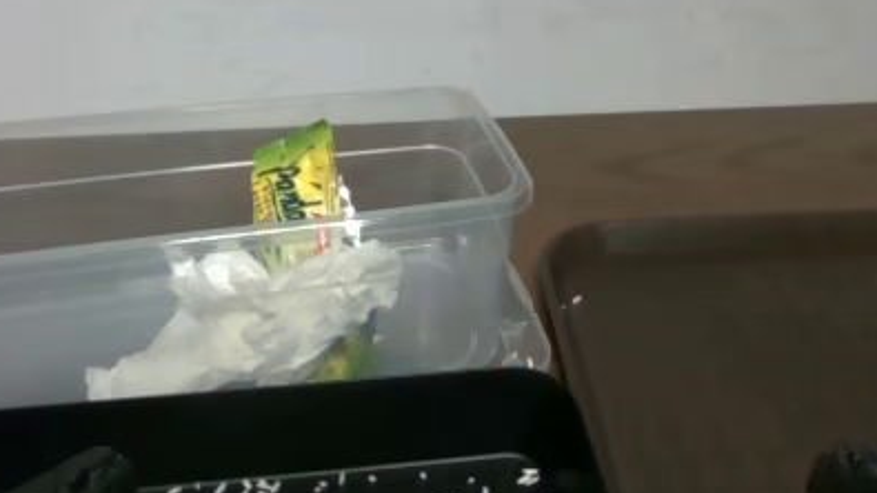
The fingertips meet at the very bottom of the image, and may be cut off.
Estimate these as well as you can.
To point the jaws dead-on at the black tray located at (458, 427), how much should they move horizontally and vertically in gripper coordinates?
0.5 centimeters to the left; 13.3 centimeters down
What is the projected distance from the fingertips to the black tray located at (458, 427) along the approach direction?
around 16.2 centimeters
